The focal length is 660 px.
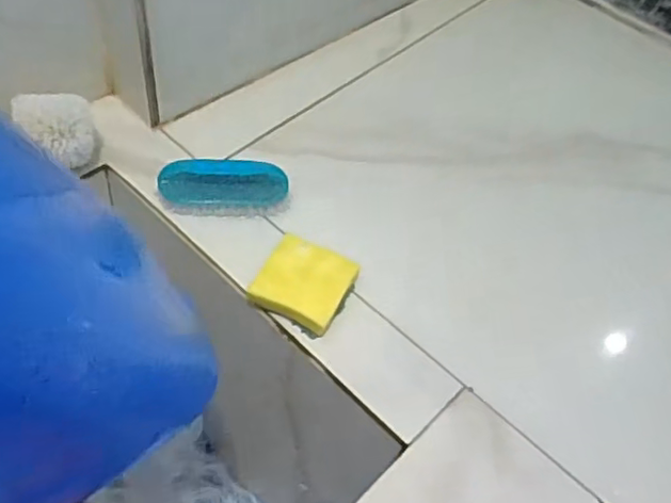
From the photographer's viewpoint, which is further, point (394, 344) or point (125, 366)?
point (394, 344)

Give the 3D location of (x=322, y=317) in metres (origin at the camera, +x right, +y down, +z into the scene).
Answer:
(-0.011, 0.054, 0.551)

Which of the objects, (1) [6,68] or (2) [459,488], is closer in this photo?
(2) [459,488]

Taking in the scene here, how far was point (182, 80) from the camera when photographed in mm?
676

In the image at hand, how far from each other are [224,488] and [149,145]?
0.445m

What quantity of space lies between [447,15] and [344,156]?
31.8 cm

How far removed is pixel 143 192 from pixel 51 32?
169mm

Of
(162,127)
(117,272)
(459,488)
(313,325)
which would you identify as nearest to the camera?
(117,272)

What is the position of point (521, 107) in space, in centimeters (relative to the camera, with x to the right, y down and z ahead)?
(21.9, -17.1, 79.7)

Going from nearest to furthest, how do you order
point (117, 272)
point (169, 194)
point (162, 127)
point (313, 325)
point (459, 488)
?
point (117, 272)
point (459, 488)
point (313, 325)
point (169, 194)
point (162, 127)

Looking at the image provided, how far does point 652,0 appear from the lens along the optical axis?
889 millimetres

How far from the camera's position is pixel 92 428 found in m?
0.363

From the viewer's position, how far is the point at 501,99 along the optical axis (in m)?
0.795

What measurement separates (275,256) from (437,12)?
0.479m

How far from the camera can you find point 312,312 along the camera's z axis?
21.78 inches

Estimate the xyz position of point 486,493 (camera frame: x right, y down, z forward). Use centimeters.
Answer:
(11.3, 18.2, 50.4)

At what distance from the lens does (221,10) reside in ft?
2.179

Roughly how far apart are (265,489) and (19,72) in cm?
55.6

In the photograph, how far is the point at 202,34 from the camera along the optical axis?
0.664 metres

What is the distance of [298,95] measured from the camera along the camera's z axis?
2.418ft

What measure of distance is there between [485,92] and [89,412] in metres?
0.602

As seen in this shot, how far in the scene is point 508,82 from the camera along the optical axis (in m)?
0.814

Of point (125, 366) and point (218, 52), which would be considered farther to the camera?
point (218, 52)
